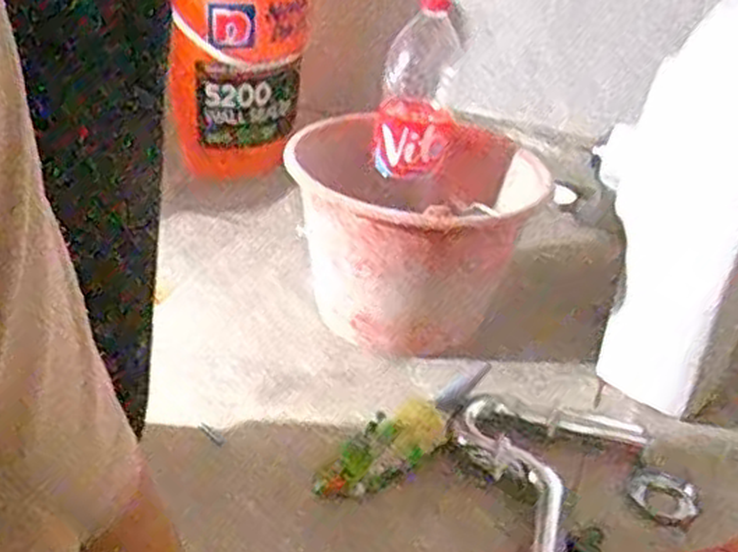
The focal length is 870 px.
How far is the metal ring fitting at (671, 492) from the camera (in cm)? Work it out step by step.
Edge pixels: (627, 484), (699, 513)
Physical size: about 7.3 cm
Size in the image = sqrt((699 - 627)^2 + (513 - 484)^2) = 78 px
Distance = focal length * physical size / size in the image = 870 * 7.3 / 78 = 81.4 cm
